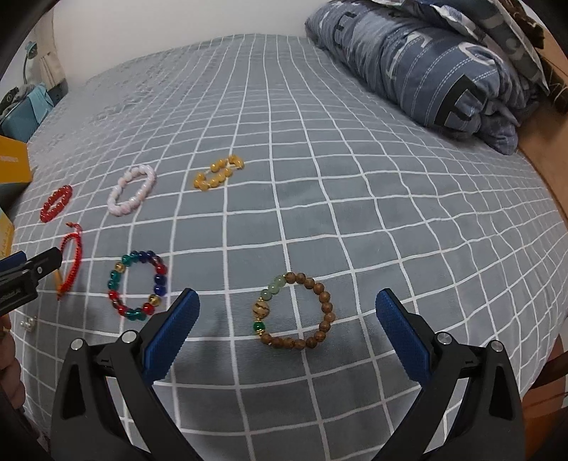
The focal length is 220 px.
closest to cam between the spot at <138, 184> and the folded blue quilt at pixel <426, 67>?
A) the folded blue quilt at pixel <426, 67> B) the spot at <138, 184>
B)
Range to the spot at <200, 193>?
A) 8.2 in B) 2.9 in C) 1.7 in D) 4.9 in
A)
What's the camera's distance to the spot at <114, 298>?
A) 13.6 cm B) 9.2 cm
A)
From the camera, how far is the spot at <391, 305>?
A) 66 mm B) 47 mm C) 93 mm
C)
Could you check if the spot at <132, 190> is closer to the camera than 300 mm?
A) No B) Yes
B)
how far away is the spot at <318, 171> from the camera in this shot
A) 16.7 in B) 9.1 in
B)
